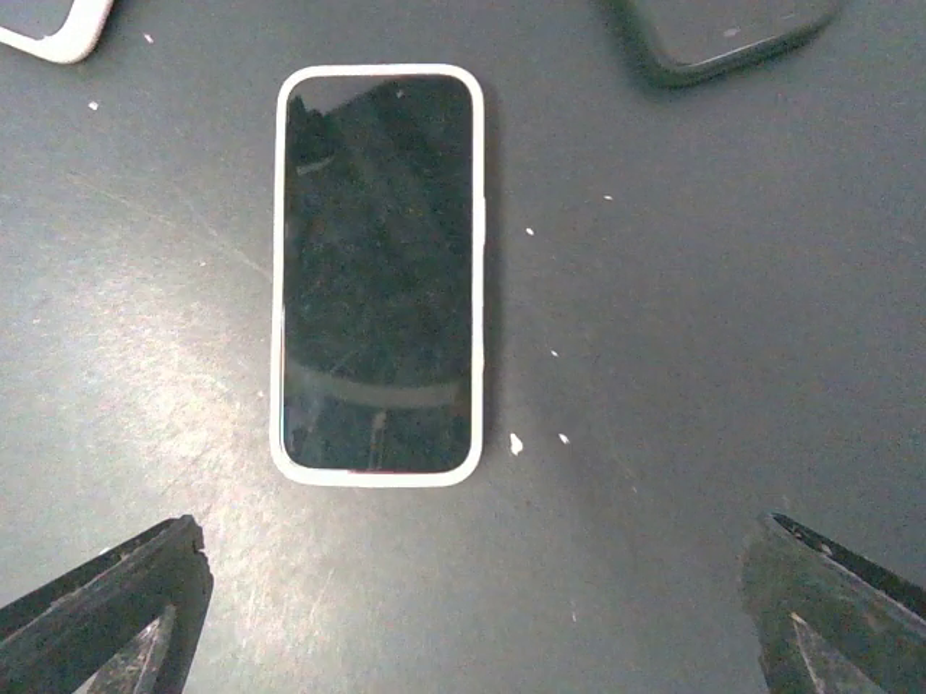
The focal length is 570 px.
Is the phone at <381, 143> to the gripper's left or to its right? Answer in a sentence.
The phone at <381, 143> lies to the gripper's left.
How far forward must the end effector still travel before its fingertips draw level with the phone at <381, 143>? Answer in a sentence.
Projected onto the approach axis, the distance from the fingertips to the phone at <381, 143> comes to 14.7 cm.
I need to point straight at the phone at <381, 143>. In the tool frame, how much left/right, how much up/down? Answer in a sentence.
The alignment correction needed for the phone at <381, 143> in the gripper frame is 3.3 cm left and 4.9 cm up.
